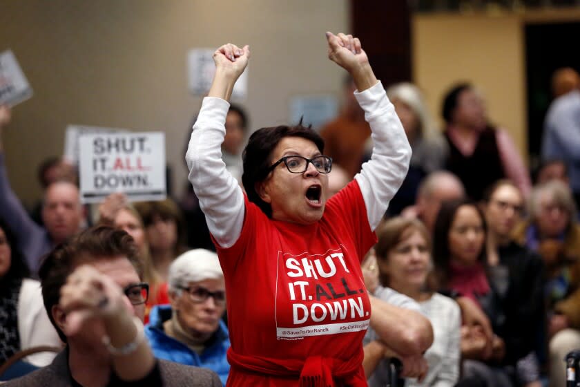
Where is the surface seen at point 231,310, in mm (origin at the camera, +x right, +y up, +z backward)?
(-189, -378, -5420)

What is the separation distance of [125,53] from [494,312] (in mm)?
5180

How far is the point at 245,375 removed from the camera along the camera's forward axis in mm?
5349

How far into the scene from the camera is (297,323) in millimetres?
5228

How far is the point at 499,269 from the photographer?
10.0 meters

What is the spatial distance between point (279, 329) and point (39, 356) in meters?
2.09

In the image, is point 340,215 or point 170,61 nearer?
point 340,215

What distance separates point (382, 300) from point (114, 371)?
2.69m

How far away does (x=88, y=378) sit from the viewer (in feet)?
15.7

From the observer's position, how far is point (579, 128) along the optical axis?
14425mm

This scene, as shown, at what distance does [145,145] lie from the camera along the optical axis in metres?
9.07

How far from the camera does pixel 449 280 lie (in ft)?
31.8

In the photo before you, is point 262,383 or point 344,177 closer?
point 262,383

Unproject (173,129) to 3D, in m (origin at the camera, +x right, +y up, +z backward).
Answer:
(-1.04, 0.57, -15.02)

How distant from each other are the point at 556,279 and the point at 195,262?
175 inches

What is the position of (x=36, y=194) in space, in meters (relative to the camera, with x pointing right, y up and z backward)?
(-2.16, -0.01, -14.30)

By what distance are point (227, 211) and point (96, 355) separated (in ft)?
2.39

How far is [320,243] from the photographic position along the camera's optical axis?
5.59 metres

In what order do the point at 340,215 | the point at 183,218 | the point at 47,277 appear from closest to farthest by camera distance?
the point at 47,277 < the point at 340,215 < the point at 183,218

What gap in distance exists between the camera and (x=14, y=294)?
784 cm

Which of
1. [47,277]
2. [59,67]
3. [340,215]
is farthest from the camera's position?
[59,67]

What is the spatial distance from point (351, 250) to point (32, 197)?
8.92 meters
